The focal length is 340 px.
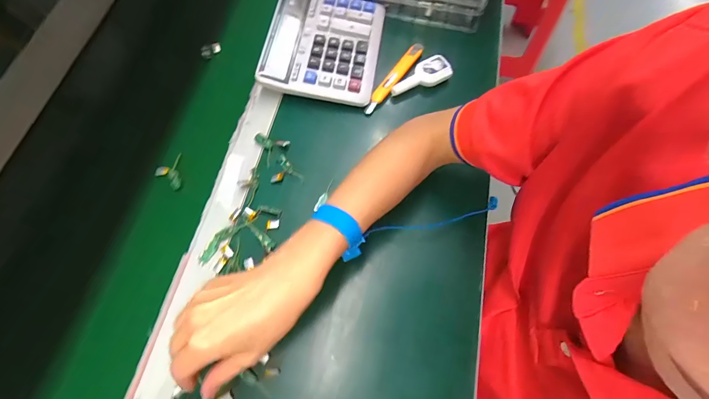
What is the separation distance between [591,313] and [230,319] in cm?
25.1

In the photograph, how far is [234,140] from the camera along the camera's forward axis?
0.459m

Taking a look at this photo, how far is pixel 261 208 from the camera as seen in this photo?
41.4 cm

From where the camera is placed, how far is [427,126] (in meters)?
0.358

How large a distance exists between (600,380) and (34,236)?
0.756m

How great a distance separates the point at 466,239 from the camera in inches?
15.93

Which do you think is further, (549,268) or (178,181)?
(178,181)

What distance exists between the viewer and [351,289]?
0.390 metres

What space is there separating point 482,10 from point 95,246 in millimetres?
756

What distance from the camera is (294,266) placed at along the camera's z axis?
0.280 meters

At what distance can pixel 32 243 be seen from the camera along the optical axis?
0.543 m

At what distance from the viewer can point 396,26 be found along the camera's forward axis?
1.714ft

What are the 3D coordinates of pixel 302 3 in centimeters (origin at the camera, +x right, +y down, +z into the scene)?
(-7.9, -29.9, 51.2)

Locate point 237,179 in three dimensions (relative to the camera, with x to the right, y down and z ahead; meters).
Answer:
(-0.150, -0.025, 0.429)

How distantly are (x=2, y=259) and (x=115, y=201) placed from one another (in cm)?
18.3

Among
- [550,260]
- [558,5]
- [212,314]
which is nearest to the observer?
[212,314]

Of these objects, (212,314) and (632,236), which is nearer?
(632,236)

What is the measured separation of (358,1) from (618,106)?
412mm

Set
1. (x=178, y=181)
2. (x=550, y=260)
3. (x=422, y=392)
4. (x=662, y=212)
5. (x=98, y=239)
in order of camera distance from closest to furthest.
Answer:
(x=662, y=212), (x=550, y=260), (x=422, y=392), (x=178, y=181), (x=98, y=239)

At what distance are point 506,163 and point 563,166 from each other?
0.047 meters

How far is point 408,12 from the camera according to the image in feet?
1.718

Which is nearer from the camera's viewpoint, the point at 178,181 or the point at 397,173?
the point at 397,173

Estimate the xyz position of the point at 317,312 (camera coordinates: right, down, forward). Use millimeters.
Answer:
(-42, 129, 383)
